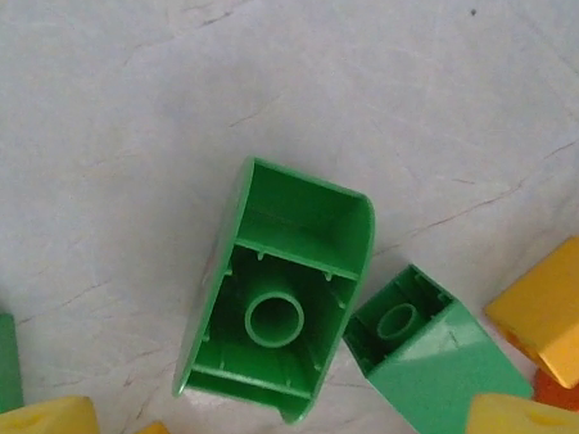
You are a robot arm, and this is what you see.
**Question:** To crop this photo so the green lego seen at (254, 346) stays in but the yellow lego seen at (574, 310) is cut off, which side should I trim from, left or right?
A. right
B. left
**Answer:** A. right

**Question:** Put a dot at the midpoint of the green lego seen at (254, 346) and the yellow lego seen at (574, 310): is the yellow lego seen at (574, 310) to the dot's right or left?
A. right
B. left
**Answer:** A. right

